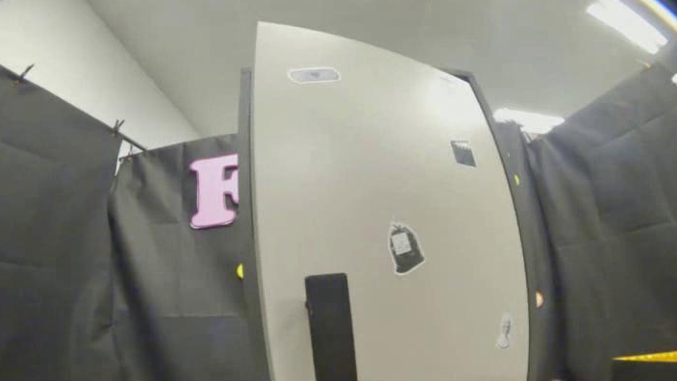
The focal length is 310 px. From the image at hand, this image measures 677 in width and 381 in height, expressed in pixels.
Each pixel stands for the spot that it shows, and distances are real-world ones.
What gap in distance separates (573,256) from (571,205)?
234mm

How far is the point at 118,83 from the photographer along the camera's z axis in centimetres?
159.1

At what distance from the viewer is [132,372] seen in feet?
2.251

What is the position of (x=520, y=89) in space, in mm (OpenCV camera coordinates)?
(1725, -1200, 2450)

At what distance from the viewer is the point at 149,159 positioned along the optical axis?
1203 mm

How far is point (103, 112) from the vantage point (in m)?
1.396

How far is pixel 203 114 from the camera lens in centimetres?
282.5

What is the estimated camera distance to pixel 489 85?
2456 millimetres

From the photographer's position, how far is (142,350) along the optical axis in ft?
2.441

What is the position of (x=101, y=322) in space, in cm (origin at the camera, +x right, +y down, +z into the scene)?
(-80.7, 45.7, 71.6)

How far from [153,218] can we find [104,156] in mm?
427

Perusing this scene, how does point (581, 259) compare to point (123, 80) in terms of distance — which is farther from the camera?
point (123, 80)

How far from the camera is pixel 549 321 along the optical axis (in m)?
0.885

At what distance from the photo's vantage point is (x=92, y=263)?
0.805 m

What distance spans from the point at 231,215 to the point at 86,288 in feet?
2.052

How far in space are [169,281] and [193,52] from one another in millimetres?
1999

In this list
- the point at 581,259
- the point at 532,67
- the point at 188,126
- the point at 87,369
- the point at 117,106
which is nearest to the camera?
the point at 87,369

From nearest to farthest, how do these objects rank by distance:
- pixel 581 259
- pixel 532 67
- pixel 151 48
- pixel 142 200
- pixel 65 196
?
pixel 65 196 < pixel 581 259 < pixel 142 200 < pixel 151 48 < pixel 532 67

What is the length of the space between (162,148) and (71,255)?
0.694 metres

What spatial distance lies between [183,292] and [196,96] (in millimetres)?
2281

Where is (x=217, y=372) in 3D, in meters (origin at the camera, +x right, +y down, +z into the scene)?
(-0.391, 0.649, 0.766)

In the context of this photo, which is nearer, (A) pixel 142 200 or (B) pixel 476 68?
(A) pixel 142 200

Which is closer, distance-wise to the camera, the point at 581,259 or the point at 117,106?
the point at 581,259
